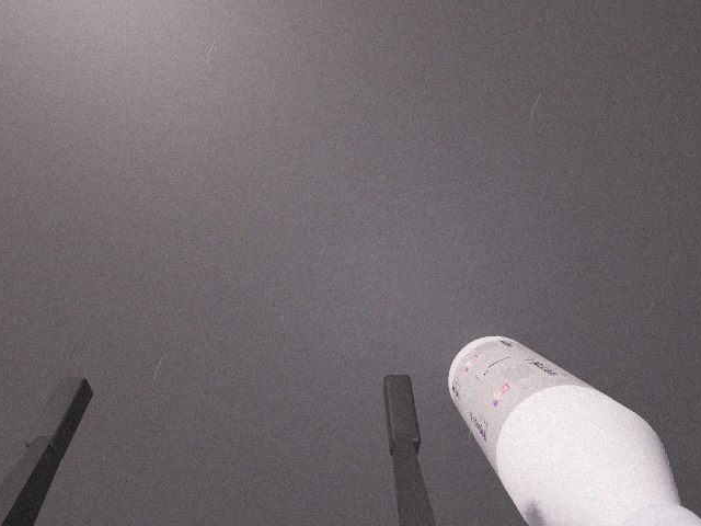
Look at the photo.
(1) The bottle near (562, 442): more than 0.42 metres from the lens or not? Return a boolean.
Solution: false
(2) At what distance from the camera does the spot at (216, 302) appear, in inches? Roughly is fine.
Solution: 14 inches
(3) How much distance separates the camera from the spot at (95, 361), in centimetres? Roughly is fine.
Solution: 35 centimetres
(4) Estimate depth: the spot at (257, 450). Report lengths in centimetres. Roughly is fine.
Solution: 35 centimetres
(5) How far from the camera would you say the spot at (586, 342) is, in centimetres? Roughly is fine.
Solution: 34 centimetres
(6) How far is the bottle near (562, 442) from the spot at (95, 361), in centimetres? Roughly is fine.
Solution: 31 centimetres
